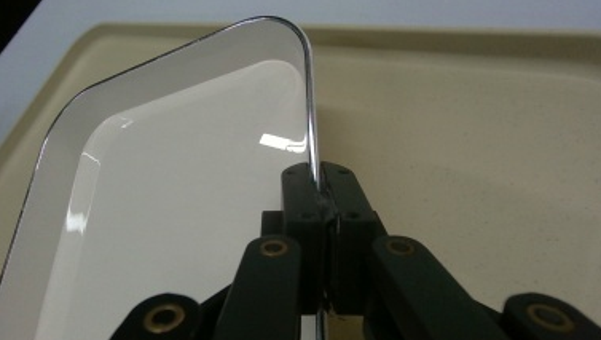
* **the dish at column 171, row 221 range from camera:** 0.178 m
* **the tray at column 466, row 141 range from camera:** 0.129 m
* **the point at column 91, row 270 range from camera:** 0.187 m
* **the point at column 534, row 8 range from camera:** 0.143 m
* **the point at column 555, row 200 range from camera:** 0.110 m
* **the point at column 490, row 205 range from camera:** 0.118 m
